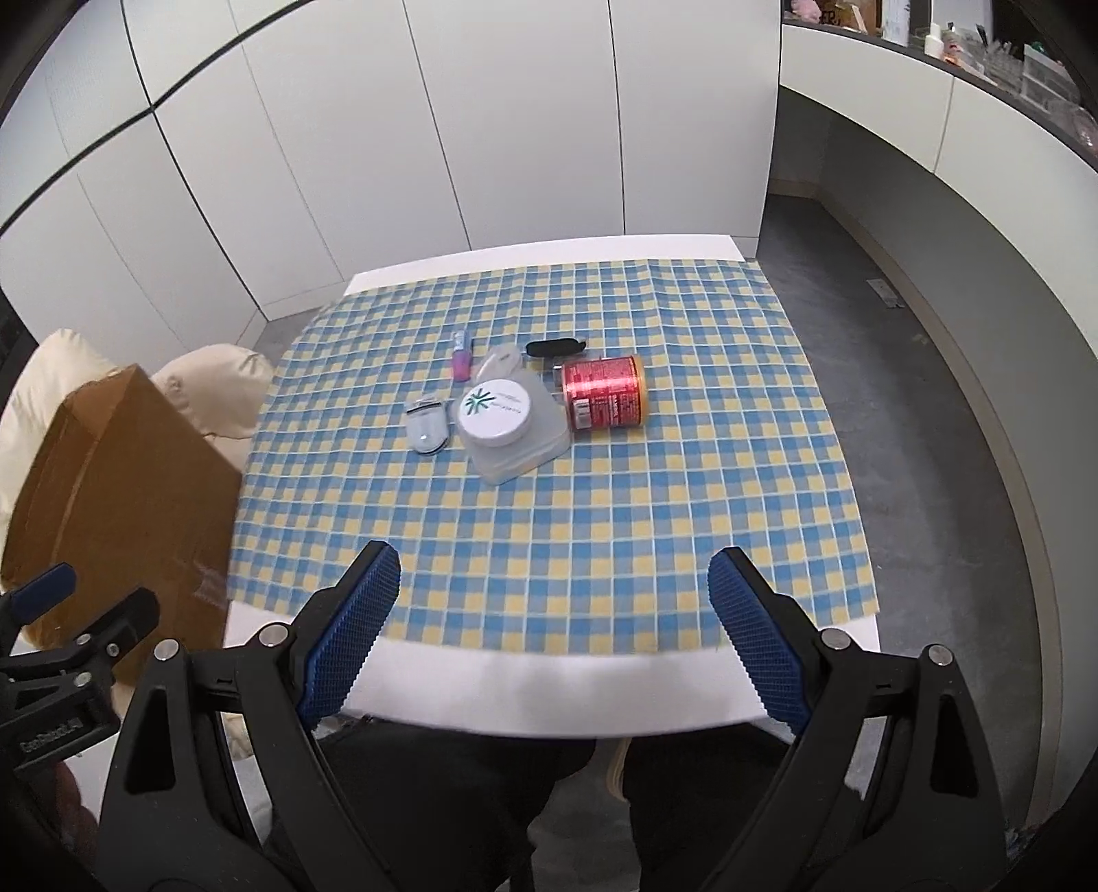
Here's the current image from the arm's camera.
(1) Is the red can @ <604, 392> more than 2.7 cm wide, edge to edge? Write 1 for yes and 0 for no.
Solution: 1
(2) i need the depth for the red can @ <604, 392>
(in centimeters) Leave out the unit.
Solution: 30.8
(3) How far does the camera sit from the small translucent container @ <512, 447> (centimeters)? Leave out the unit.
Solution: 31.6
